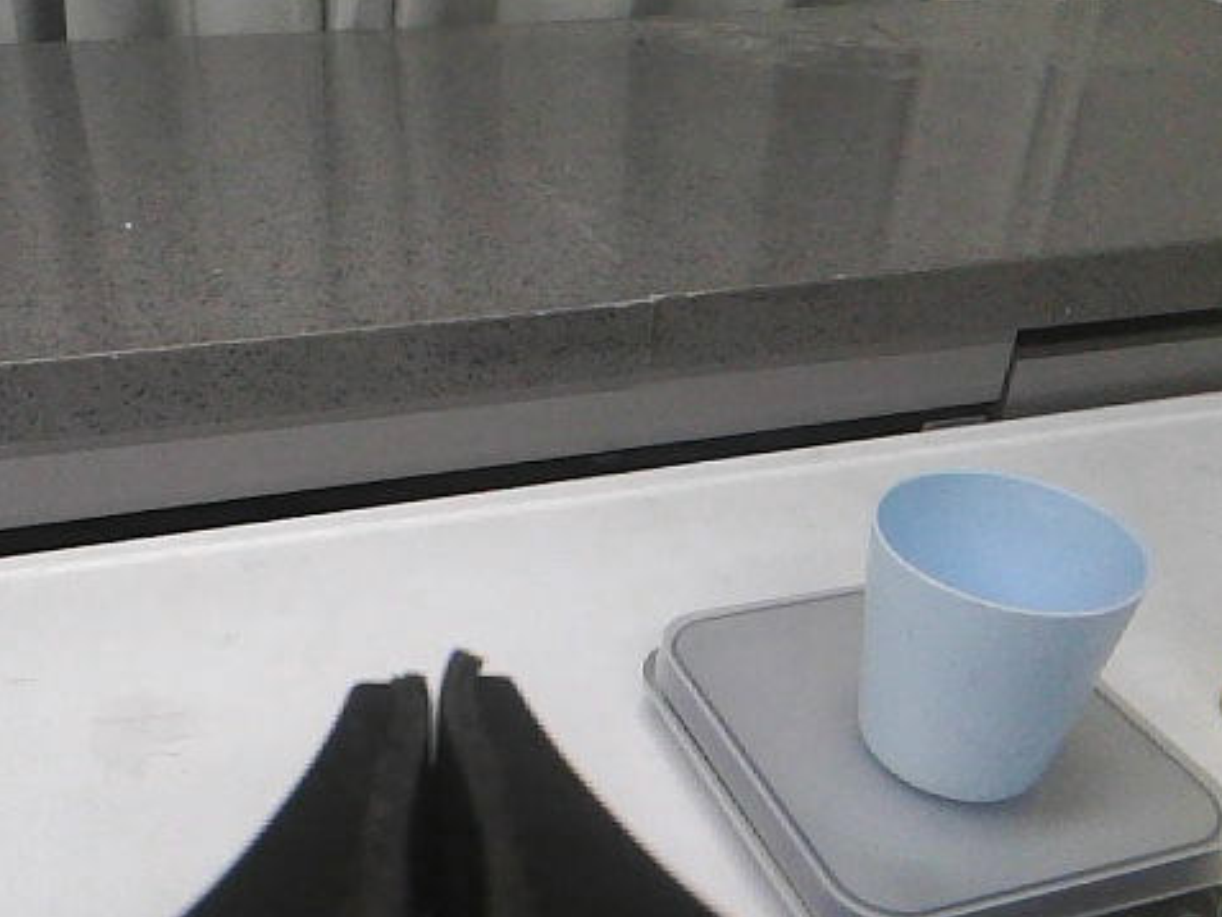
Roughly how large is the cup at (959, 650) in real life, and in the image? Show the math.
Physical size ≈ 10.0 cm
Endpoints: (898, 774), (1042, 485)
Size in the image = sqrt((1042 - 898)^2 + (774 - 485)^2) = 323 px
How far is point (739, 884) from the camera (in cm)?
40.9
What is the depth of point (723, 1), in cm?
122.2
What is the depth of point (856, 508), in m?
0.607
